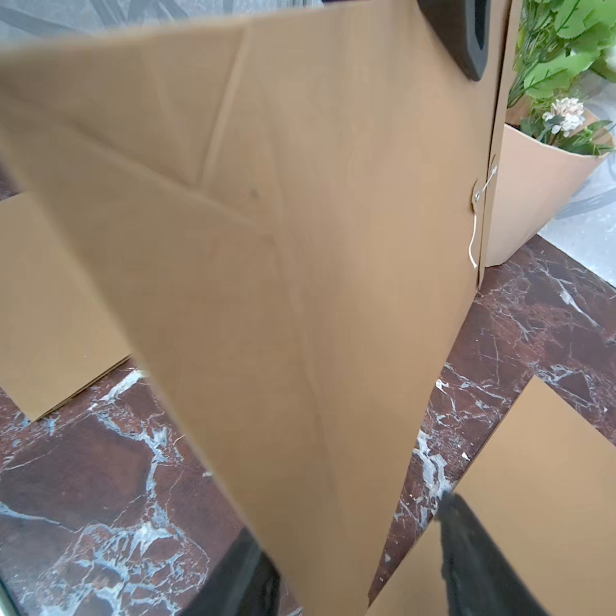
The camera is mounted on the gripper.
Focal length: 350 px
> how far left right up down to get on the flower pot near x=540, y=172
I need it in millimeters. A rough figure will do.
191 mm to the right and 46 mm up
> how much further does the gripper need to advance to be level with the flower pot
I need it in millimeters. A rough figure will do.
about 333 mm
